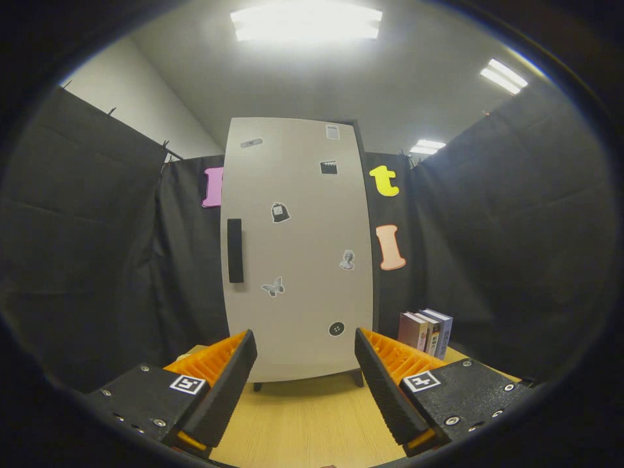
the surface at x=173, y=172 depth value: 117.1 cm
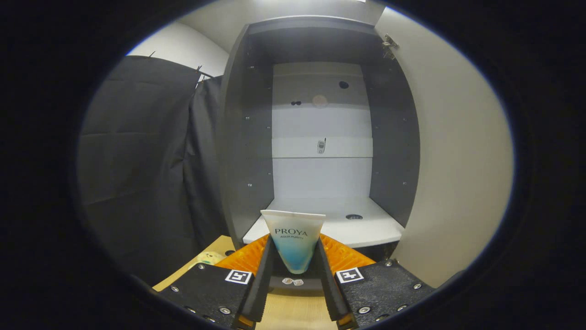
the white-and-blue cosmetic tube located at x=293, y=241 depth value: 11.6 cm
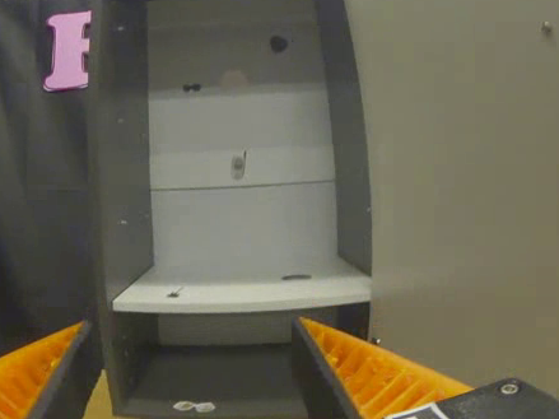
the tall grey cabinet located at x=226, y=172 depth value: 76.6 cm
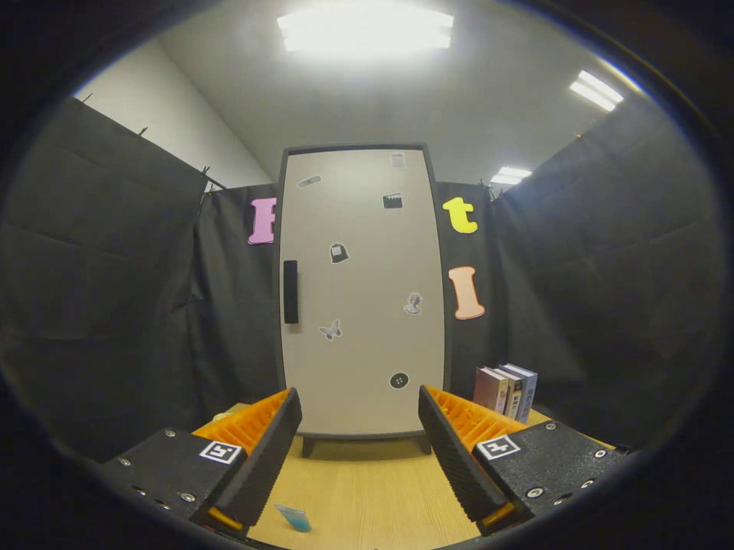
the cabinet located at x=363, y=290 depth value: 50.9 cm
